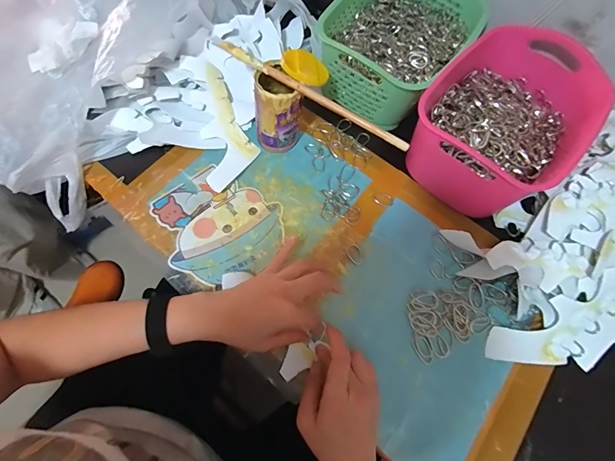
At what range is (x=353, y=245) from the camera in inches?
19.27

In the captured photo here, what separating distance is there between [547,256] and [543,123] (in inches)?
8.32

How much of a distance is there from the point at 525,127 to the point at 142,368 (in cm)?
76.6

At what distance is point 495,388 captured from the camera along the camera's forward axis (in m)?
0.443

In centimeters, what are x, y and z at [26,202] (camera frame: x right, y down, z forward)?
(-62.2, -6.4, 76.1)

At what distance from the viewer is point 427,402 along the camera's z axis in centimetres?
42.8

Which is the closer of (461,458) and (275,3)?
(461,458)

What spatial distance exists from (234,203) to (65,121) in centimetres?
24.3

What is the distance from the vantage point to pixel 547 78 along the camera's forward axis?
1.785 ft

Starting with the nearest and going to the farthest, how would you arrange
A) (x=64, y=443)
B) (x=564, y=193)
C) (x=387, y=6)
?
1. (x=64, y=443)
2. (x=564, y=193)
3. (x=387, y=6)

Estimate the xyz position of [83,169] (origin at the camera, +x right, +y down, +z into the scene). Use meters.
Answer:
(-0.323, -0.088, 0.494)

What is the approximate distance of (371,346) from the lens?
17.48 inches

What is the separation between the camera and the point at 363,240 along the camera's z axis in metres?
0.495

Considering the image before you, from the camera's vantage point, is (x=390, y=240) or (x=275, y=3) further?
(x=275, y=3)

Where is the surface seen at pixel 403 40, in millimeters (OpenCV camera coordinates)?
(157, -311, 568)

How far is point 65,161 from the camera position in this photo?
460mm

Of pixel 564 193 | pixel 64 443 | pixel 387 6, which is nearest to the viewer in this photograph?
pixel 64 443

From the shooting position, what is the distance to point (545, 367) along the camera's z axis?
1.521 feet

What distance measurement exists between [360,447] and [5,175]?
51.2 centimetres

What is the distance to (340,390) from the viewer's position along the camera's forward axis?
14.30 inches

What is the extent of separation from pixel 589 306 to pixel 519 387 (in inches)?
5.02

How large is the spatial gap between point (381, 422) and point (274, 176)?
336 mm
